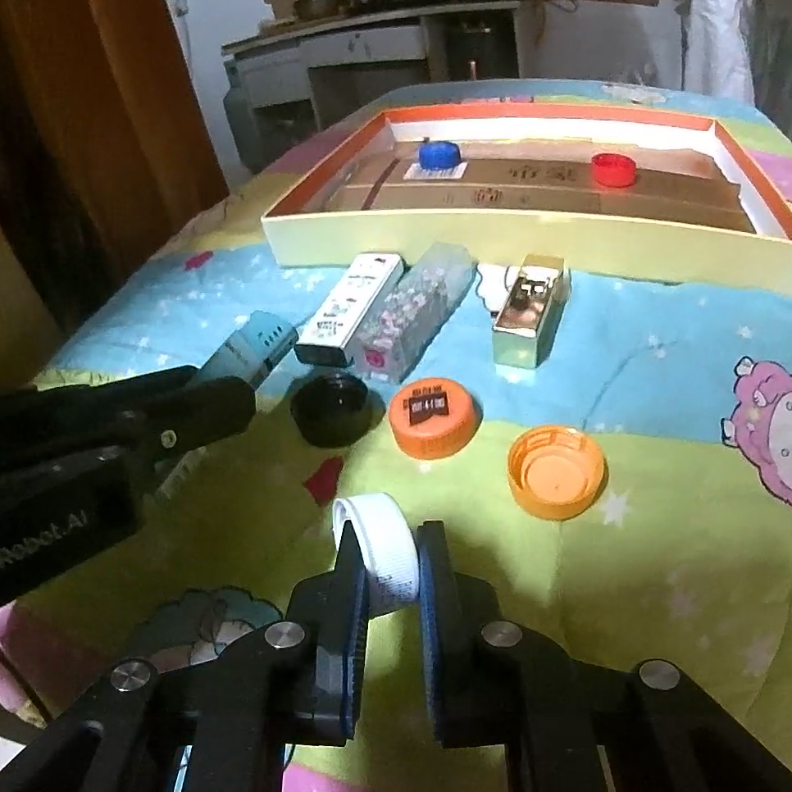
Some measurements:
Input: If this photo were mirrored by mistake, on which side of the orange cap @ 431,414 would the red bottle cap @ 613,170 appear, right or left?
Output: left
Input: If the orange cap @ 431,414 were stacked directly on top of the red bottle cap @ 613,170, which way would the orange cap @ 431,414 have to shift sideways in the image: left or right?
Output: right
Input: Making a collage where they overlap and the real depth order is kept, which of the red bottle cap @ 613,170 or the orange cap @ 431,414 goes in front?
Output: the orange cap
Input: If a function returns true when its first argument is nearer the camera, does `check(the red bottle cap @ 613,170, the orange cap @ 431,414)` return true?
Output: no
